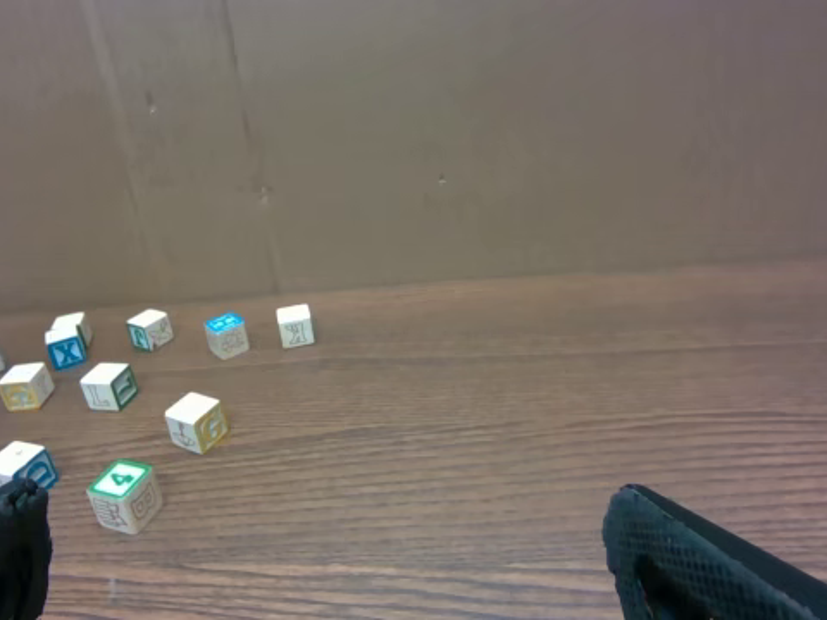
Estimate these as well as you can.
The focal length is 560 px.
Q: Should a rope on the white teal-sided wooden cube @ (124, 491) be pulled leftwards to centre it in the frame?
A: no
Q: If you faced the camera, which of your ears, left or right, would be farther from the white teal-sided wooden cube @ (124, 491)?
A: left
